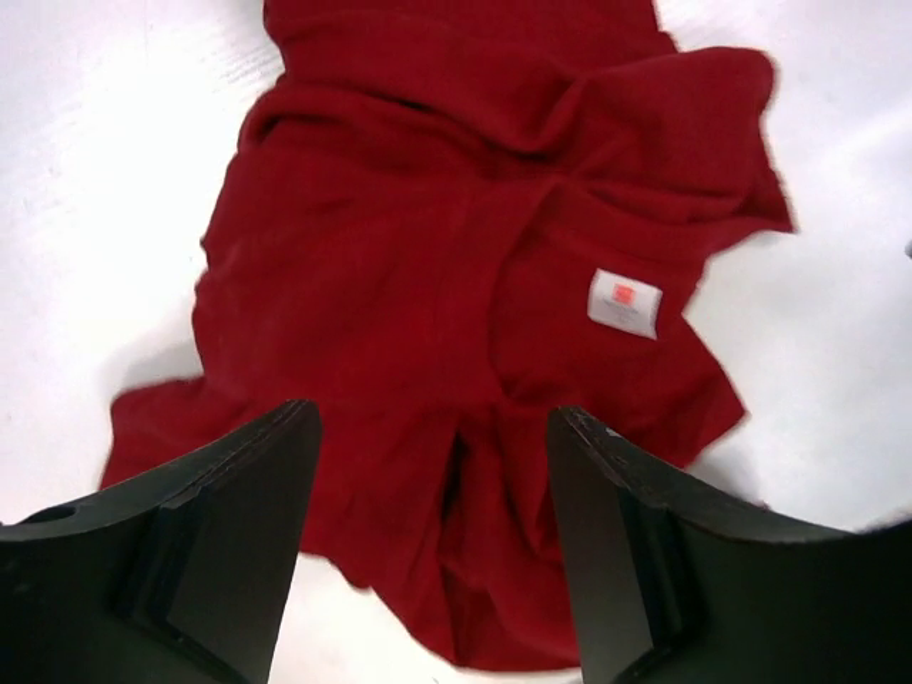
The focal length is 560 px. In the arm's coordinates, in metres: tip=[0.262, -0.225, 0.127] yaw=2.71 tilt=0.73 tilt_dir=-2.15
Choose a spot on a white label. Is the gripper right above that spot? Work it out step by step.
White label: at (622, 302)
Where the gripper would land: (417, 378)
Gap right in the picture ≈ 0.080 m
Gap up in the picture ≈ 0.025 m
Picture right, in the arm's axes = (cos(yaw), sin(yaw)) = (cos(2.71), sin(2.71)) = (-0.908, 0.418)
Picture up, in the arm's axes = (-sin(yaw), cos(yaw)) = (-0.418, -0.908)
Move = gap right × picture right + gap up × picture up = 0.080 × (-0.908, 0.418) + 0.025 × (-0.418, -0.908) = (-0.083, 0.011) m
New position = tip + move = (0.262, -0.225) + (-0.083, 0.011) = (0.179, -0.214) m
Length of the move = √((-0.083)² + 0.011²) = 0.084 m
Lined up (within 0.02 m)? 0.084 ≥ 0.02, so no
